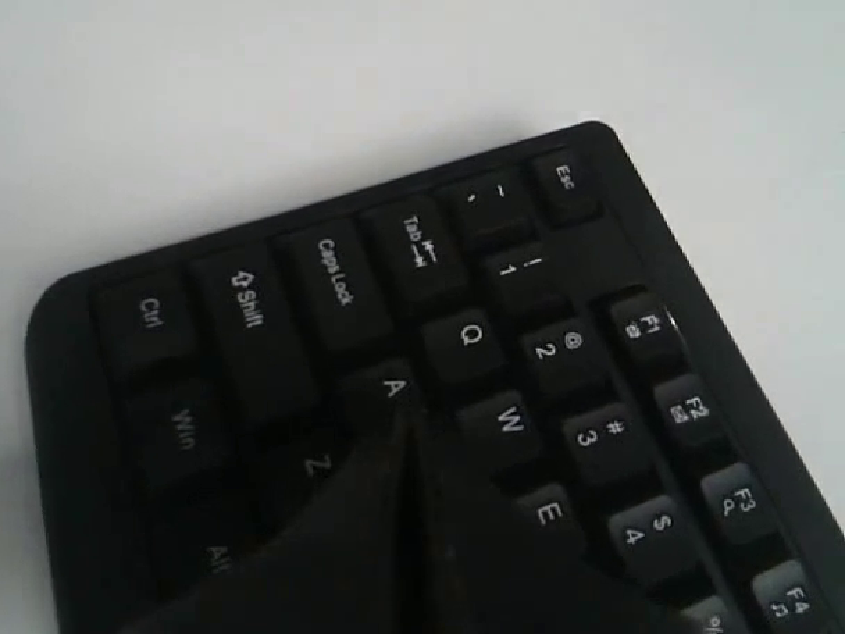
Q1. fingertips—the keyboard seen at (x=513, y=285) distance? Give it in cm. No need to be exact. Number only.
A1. 5

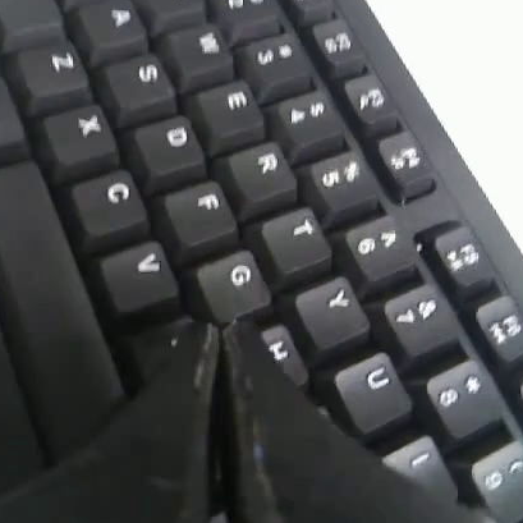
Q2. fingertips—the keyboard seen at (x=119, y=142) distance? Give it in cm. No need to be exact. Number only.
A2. 7

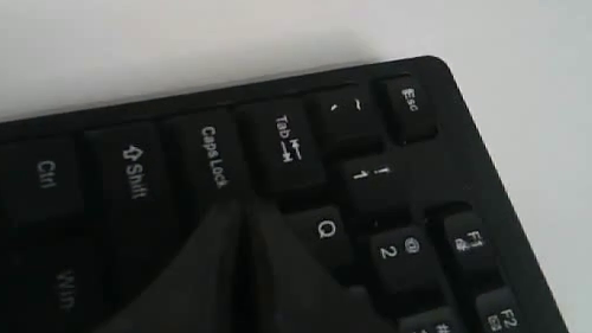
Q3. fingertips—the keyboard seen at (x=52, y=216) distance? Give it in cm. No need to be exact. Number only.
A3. 4

